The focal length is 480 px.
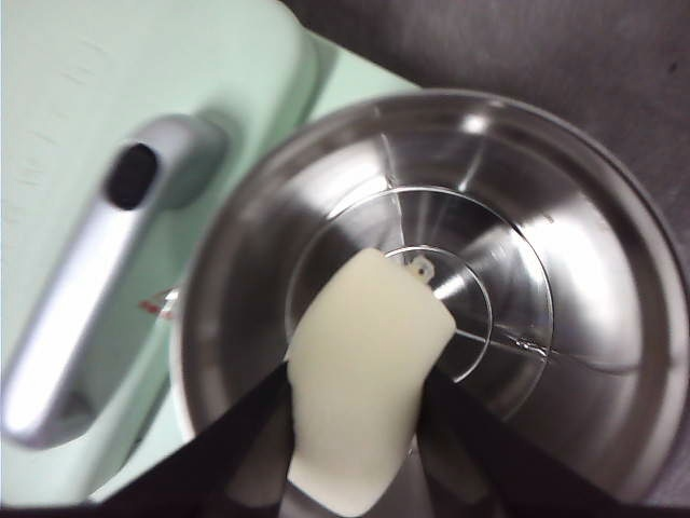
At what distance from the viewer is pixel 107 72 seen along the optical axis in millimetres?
200

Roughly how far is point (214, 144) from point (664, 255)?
15.7 centimetres

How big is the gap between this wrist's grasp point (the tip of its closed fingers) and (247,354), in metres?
0.06

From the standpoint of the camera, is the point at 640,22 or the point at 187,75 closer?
the point at 187,75

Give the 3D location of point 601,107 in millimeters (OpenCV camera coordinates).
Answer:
(137, -83, 271)

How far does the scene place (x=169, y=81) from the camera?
0.20m

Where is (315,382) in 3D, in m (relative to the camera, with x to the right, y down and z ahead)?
(-0.008, 0.026, 0.103)

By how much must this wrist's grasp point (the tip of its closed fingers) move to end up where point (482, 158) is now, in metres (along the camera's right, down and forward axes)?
(0.042, -0.063, 0.038)

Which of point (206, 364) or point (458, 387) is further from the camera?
point (206, 364)

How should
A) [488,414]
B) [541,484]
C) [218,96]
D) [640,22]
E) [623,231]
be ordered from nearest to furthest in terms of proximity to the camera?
[541,484]
[488,414]
[623,231]
[218,96]
[640,22]

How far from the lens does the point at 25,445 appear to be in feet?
0.60

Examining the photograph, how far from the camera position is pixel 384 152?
166mm

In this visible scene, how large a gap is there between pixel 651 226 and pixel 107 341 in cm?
19.9

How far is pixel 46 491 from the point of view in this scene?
0.22 m

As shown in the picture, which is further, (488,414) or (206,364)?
(206,364)

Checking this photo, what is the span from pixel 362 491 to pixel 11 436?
149 millimetres

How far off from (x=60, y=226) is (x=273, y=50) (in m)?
0.12

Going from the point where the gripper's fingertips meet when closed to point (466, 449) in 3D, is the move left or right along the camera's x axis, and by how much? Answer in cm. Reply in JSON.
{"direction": "right", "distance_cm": 1.7}

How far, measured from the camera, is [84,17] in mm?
200

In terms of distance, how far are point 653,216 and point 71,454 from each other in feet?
0.79

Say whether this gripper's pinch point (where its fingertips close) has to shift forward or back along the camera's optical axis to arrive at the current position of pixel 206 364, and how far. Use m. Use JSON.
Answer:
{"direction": "forward", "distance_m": 0.035}

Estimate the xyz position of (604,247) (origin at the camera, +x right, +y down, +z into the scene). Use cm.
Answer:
(7.6, -0.3, 14.9)

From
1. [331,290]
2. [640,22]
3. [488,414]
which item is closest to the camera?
[488,414]

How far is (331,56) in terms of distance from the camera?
0.22 metres

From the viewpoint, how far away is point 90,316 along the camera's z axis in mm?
172

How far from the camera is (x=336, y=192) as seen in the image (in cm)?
17.1
